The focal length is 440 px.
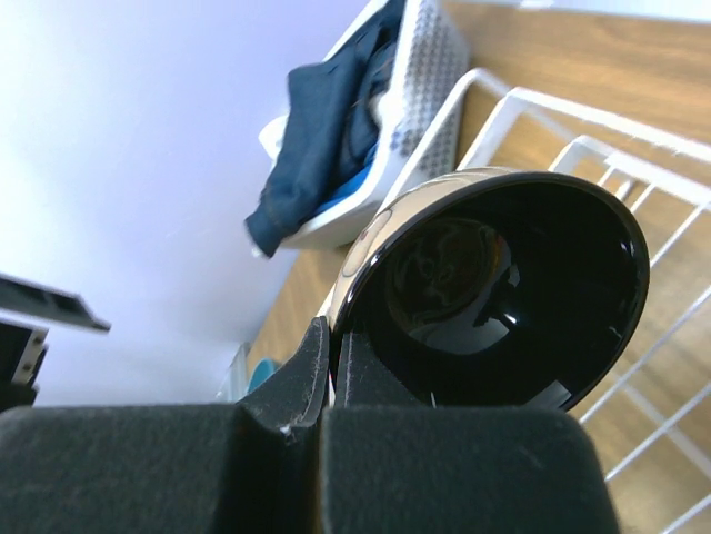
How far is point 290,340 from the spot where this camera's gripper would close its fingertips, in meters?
0.560

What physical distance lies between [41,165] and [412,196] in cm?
72.0

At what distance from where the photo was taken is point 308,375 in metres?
0.094

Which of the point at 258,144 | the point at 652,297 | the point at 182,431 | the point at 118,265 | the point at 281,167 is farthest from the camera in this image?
the point at 118,265

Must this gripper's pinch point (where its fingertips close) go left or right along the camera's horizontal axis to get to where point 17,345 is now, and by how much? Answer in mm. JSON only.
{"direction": "left", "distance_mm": 248}

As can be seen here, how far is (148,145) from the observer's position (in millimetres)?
664

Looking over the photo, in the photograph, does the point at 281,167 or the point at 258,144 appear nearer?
the point at 281,167

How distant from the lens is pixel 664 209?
0.249 m

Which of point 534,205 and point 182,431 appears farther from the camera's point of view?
point 534,205

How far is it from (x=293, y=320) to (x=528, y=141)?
46.2 cm

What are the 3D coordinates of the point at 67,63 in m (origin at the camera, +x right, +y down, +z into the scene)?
(-0.395, -0.278, 0.584)

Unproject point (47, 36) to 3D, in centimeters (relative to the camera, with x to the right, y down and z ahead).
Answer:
(-40.7, -30.4, 56.3)

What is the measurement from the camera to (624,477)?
227 mm

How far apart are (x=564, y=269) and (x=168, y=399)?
0.988 meters

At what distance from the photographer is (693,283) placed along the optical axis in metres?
0.225

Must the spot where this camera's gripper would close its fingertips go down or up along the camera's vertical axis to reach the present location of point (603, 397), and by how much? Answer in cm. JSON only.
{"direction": "down", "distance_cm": 5.2}

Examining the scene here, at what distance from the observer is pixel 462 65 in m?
0.454

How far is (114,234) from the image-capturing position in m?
0.729

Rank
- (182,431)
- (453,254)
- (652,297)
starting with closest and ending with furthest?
(182,431), (453,254), (652,297)

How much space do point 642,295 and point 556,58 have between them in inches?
11.37

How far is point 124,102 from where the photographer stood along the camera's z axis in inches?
24.60

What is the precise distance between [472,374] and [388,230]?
9.3 centimetres

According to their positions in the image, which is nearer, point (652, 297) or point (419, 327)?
point (419, 327)

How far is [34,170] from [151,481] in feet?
2.601

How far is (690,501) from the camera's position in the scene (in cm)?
20.1

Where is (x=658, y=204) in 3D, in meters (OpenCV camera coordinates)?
(0.176, -0.038, 0.253)

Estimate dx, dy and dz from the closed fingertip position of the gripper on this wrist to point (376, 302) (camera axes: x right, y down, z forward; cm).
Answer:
(1.3, -0.6, 3.2)
